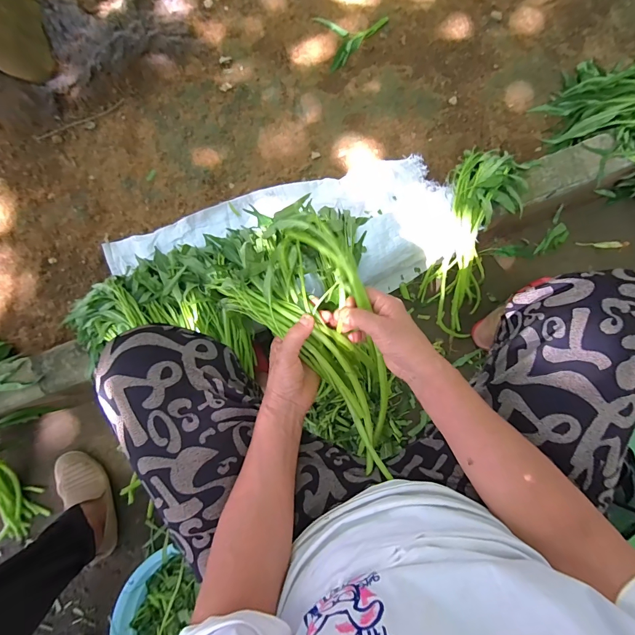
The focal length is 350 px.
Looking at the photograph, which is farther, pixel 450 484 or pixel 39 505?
pixel 39 505

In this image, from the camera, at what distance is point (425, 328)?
829 millimetres

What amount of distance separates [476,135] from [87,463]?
1220 mm

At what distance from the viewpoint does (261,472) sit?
1.203ft

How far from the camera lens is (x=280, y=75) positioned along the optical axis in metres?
0.956

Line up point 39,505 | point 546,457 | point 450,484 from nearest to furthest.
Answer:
point 546,457
point 450,484
point 39,505

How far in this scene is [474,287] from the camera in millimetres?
805

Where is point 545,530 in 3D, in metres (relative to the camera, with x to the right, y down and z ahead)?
(0.208, 0.194, 0.310)

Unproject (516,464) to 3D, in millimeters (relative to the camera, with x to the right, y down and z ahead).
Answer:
(194, 144, 335)

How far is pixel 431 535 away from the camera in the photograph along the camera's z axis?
30.2cm

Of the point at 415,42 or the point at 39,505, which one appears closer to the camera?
the point at 39,505

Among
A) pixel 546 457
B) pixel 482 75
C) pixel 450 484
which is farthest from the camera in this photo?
pixel 482 75

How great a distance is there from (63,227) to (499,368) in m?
0.956

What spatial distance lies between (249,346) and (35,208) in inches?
24.60

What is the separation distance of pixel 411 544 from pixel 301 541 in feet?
0.425

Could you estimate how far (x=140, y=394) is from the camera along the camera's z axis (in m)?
0.378

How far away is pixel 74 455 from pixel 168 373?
23.01 inches

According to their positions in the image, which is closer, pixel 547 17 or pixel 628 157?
pixel 628 157

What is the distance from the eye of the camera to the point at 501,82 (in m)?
0.938

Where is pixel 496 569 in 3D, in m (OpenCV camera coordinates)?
(0.137, 0.193, 0.260)

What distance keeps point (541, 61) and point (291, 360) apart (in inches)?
44.65

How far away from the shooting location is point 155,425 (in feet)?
1.224

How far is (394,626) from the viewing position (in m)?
0.234
